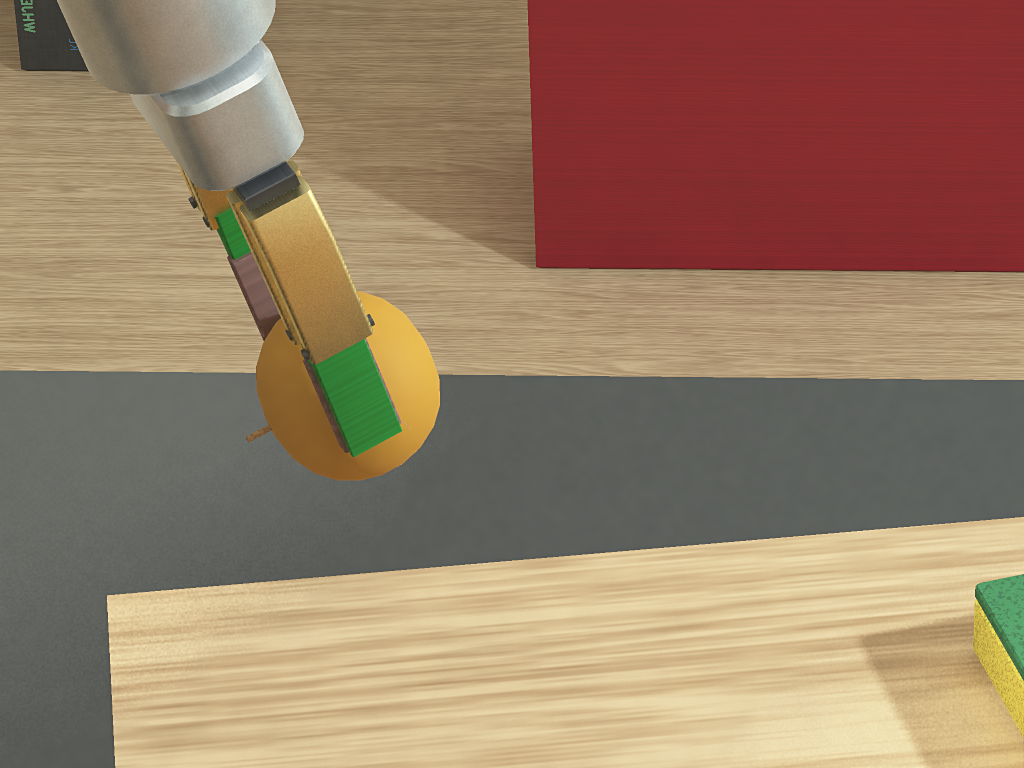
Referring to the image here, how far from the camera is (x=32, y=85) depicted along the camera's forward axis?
374.9 cm

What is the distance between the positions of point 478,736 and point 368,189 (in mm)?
1828

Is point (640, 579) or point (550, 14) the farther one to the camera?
point (550, 14)

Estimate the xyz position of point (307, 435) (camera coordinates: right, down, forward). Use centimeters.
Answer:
(-7.5, 1.9, 173.5)

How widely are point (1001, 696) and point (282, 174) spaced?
0.38 meters

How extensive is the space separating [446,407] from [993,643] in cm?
28.7

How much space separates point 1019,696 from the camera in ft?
5.89

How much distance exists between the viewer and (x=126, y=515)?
1.93 metres

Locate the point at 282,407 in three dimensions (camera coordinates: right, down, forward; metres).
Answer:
(-0.085, 0.009, 1.737)

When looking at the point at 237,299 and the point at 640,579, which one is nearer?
the point at 640,579

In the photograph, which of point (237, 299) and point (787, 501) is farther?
point (237, 299)

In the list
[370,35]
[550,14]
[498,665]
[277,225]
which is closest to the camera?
[277,225]

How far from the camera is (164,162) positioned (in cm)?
365.5

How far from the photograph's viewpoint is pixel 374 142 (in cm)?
366.9

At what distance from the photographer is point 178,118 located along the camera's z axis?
162.2 cm

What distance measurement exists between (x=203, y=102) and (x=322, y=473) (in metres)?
0.19

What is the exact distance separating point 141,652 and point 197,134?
307 mm

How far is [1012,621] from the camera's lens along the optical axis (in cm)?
180.8

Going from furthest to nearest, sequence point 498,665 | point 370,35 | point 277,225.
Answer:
point 370,35
point 498,665
point 277,225

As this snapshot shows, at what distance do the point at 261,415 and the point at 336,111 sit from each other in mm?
1737

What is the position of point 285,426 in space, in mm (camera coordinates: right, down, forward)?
(-84, 16, 1740)

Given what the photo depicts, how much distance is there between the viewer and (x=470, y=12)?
381.8 centimetres

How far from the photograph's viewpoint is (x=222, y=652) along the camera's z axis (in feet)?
6.10
